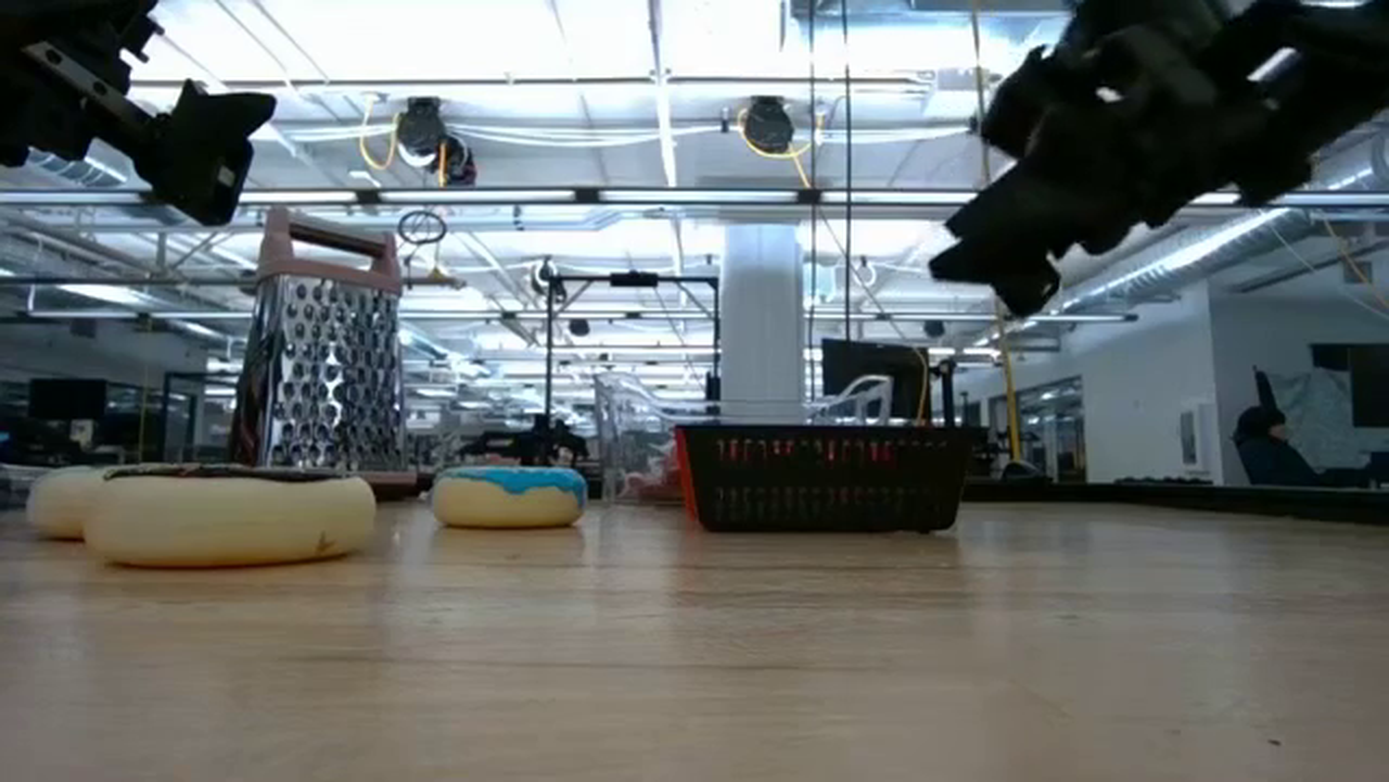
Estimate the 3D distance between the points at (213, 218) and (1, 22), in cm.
13.1
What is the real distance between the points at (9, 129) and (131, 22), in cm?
8.4
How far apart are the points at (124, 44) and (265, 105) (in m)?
0.12
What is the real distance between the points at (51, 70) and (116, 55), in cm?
4.6
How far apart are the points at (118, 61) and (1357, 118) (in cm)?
65.4
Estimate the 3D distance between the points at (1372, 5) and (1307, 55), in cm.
3.7
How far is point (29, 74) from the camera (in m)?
0.31
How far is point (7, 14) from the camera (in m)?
0.27
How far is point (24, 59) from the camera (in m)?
0.33
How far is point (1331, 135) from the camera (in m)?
0.40
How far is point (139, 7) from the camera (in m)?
0.37
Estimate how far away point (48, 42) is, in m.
0.32
